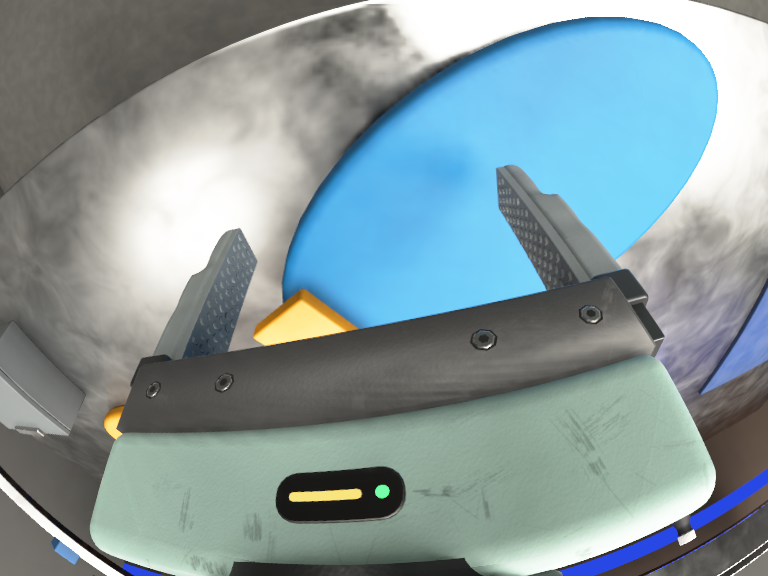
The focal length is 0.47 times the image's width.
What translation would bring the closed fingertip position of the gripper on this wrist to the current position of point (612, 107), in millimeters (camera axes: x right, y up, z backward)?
(122, 60, 8)

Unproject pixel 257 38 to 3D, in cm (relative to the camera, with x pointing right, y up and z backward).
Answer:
(-6.1, 12.1, -13.9)

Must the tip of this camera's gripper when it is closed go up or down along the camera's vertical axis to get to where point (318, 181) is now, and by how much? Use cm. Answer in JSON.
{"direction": "up", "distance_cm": 2.9}

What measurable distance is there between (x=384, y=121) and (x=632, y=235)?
0.171 m

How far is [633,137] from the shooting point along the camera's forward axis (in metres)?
0.152

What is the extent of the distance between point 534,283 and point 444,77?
137 mm

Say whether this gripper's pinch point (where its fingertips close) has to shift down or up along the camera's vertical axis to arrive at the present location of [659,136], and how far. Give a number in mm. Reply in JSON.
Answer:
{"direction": "up", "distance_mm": 54}

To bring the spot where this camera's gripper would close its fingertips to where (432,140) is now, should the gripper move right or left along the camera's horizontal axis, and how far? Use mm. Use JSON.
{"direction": "right", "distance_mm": 29}

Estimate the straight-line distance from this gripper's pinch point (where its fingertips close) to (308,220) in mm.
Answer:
47

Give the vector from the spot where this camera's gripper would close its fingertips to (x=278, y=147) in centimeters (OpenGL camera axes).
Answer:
(-5.0, 4.5, -2.9)

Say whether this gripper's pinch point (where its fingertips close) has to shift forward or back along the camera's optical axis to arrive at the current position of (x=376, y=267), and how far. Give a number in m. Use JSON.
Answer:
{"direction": "forward", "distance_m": 0.053}

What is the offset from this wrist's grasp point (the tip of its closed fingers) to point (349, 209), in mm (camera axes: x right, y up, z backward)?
(-11, 8, -29)

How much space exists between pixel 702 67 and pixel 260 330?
0.312 metres

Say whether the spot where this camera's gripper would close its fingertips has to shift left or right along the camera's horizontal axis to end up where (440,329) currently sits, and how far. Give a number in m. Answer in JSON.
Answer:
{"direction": "right", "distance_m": 0.017}

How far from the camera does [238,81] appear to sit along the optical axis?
0.500 feet

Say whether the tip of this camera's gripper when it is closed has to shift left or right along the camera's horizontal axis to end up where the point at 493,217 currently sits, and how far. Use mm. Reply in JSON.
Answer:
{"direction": "right", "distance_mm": 65}

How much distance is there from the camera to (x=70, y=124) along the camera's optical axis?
0.779 meters

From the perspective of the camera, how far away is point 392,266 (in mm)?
203

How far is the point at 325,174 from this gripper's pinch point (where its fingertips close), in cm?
5.8

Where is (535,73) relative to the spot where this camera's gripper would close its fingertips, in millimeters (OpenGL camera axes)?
(75, 66, 16)
